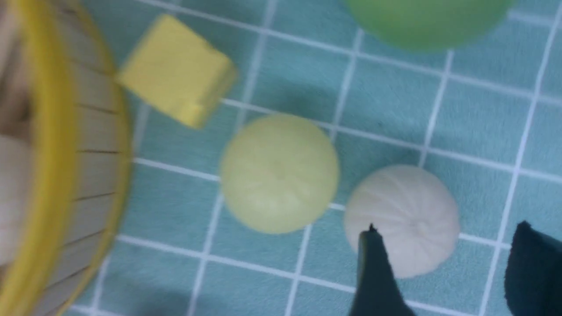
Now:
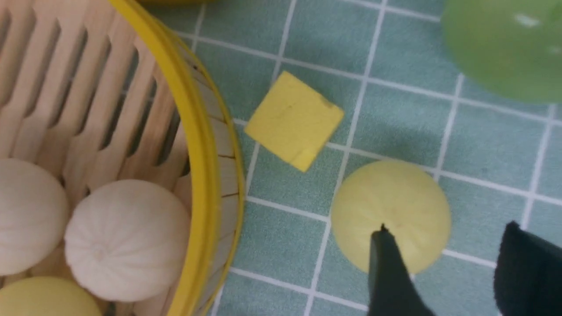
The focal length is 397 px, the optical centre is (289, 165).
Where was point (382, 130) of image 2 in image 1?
[280, 86]
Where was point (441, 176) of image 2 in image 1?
[338, 132]
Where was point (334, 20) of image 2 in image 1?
out of view
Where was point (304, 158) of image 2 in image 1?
[187, 110]
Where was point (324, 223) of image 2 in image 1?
[218, 183]
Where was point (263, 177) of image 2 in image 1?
[153, 135]
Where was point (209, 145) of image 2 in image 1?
[62, 87]
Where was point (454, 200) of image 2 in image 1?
[352, 159]
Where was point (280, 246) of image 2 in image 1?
[172, 210]
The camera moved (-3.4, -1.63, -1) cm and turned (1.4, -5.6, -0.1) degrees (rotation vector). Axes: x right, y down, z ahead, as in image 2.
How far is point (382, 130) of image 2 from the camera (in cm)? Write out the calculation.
Same point in image 1: (280, 86)
Lens distortion: small
Without the rotation = (280, 86) rotated by (-1.4, 5.6, 0.1) degrees = (319, 96)
Disparity in x = 319 − 382 = -63 px
Pixels from centre = 319 − 289 = 30 px
Depth = (focal length × move right − pixels from centre × move ahead) / disparity = (397 × (-3.4) − 30 × (-1)) / (-63) = (-1349.8 − (-30)) / (-63) = -1319.8 / (-63) = 20.9 cm
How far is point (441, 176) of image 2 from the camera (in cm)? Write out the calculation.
Same point in image 1: (338, 132)
Lens distortion: small
Without the rotation = (338, 132) rotated by (-1.4, 5.6, 0.1) degrees = (378, 141)
Disparity in x = 378 − 441 = -63 px
Pixels from centre = 378 − 289 = 89 px
Depth = (focal length × move right − pixels from centre × move ahead) / disparity = (397 × (-3.4) − 89 × (-1)) / (-63) = (-1349.8 − (-89)) / (-63) = -1260.8 / (-63) = 20.0 cm
